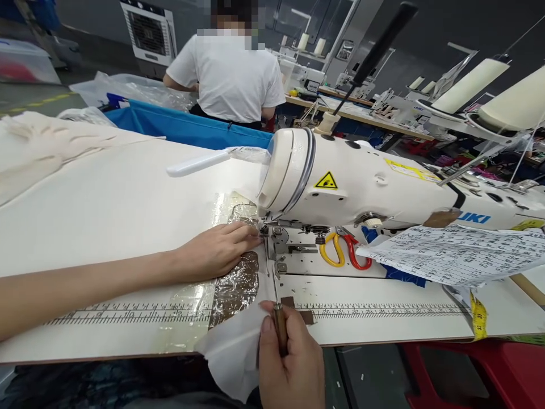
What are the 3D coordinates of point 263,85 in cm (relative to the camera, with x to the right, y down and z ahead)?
(-4.1, -72.1, 82.4)

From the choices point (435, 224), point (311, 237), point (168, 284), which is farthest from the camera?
point (311, 237)

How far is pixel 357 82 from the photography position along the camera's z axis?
0.14 m

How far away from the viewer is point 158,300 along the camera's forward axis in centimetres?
22.9

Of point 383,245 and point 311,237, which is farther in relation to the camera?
point 311,237

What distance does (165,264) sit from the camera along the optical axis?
0.22 metres

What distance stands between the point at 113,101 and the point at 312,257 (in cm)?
91.9

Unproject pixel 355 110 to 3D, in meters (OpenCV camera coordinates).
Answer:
(0.650, -0.977, 1.402)

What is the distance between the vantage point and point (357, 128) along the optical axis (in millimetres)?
1769

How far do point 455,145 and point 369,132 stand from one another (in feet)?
9.93

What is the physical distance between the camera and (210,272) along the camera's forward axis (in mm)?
242

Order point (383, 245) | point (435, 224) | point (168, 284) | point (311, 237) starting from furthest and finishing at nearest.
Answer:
point (311, 237), point (383, 245), point (168, 284), point (435, 224)

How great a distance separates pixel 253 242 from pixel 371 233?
0.923ft

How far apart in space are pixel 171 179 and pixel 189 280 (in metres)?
0.27

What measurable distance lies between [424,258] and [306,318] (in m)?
0.21

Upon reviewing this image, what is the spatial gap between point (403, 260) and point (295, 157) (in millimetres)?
291

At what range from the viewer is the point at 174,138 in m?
0.72

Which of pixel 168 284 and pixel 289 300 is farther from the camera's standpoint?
pixel 289 300

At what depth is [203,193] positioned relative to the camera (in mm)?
379

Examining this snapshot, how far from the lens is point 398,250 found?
0.26 m

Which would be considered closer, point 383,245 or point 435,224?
point 435,224

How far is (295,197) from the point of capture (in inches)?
6.24

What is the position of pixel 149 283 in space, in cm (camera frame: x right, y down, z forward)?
(-14.2, 12.1, 21.2)
